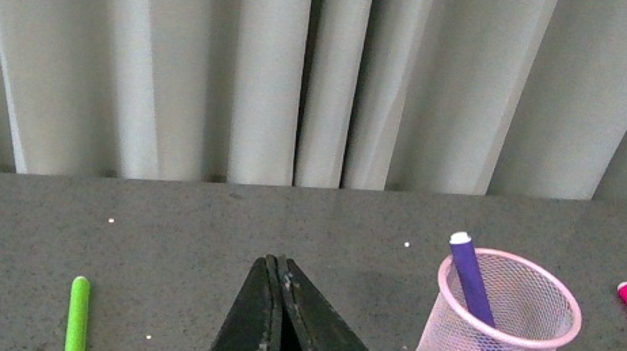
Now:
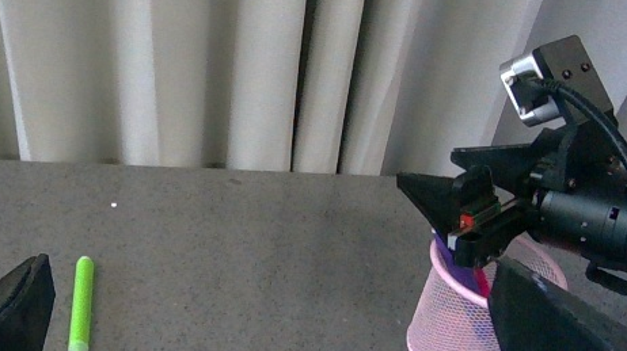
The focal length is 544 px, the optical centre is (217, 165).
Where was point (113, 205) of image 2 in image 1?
[110, 221]
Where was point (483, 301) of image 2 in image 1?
[495, 333]
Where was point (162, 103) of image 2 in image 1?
[161, 116]
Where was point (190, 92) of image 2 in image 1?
[190, 105]
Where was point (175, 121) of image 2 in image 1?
[175, 134]
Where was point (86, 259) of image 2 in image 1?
[82, 278]
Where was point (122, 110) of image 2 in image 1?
[121, 122]
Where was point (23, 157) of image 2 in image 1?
[19, 170]
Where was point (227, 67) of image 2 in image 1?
[228, 79]
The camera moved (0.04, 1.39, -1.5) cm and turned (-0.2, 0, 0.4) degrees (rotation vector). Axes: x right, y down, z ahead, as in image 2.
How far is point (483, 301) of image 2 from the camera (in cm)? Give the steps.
Match in image 1: (495, 333)
Lens distortion: small
Corrected for the turn = (495, 333) rotated by (0.2, 0, -0.4) degrees = (496, 329)
Shift in y = 329 - 301 = 28 px
Pixels from centre = 329 - 165 = 164 px
Depth = (focal length * move down - pixels from centre * move ahead) / shift = (544 * 1.39 - 164 * (-1.5)) / 28 = (756.16 - (-246)) / 28 = 1002.16 / 28 = 35.8 cm
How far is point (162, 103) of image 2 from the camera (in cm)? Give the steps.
Match in image 1: (161, 116)
Lens distortion: small
Corrected for the turn = (161, 116) rotated by (0.2, 0, -0.4) degrees = (161, 114)
Shift in y = 114 - 103 = 11 px
Pixels from centre = 114 - 165 = -51 px
Depth = (focal length * move down - pixels from centre * move ahead) / shift = (544 * 1.39 - (-51) * (-1.5)) / 11 = (756.16 - 76.5) / 11 = 679.66 / 11 = 61.8 cm
